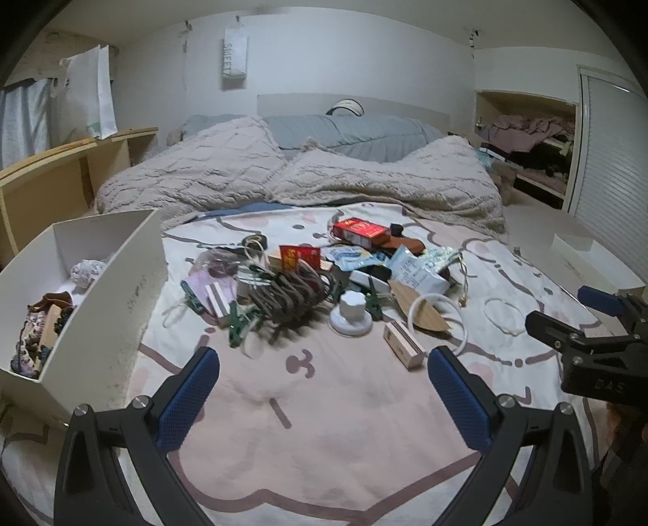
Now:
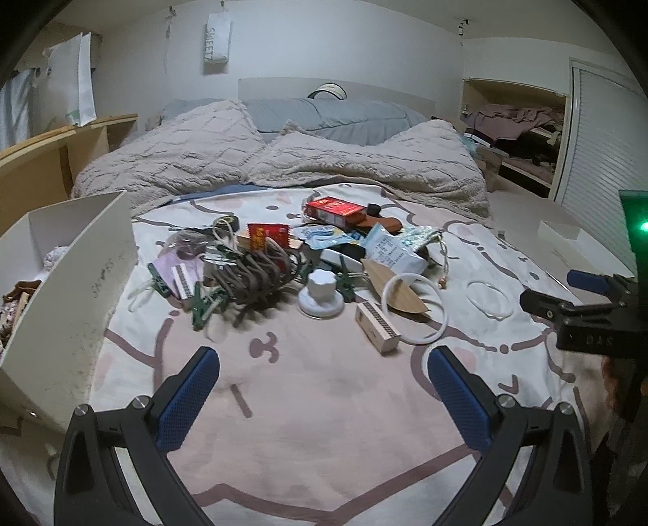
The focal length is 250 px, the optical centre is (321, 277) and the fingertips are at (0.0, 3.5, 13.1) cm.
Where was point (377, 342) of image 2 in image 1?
[404, 359]
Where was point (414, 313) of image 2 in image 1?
[437, 331]
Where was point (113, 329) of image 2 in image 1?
[147, 344]
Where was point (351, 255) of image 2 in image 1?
[379, 276]
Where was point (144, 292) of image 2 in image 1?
[177, 308]
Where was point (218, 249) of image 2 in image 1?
[250, 269]
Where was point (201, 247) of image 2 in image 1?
[234, 267]
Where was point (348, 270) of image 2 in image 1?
[376, 291]
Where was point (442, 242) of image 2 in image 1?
[462, 262]
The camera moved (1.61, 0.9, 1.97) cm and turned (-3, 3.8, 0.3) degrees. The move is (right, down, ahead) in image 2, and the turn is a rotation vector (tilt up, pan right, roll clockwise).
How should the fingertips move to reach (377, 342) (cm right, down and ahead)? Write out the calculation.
Same point in image 1: (404, 359)
Lens distortion: small
With the camera's turn undone = (404, 359) rotated by (3, -3.8, -0.3) degrees = (385, 343)
Shift in x = 385 - 377 = 8 px, too small to triangulate
Estimated depth ≈ 22.3 cm
Right of the camera ≈ 5.2 cm
Down from the camera ≈ 6.0 cm
Offset = (right, down, depth) - fingertips = (5.2, 6.0, 22.3) - (0.0, 3.5, 13.1) = (5.2, 2.5, 9.2) cm
Between the fingers? no
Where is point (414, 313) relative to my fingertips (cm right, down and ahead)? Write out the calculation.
Same point in image 1: (437, 331)
Lens distortion: small
With the camera's turn undone = (437, 331) rotated by (3, -3.8, -0.3) degrees = (417, 316)
Shift in x = 417 - 414 = 3 px, too small to triangulate
Estimated depth ≈ 26.7 cm
Right of the camera ≈ 10.5 cm
Down from the camera ≈ 4.1 cm
Offset = (right, down, depth) - fingertips = (10.5, 4.1, 26.7) - (0.0, 3.5, 13.1) = (10.5, 0.6, 13.6) cm
Between the fingers? no
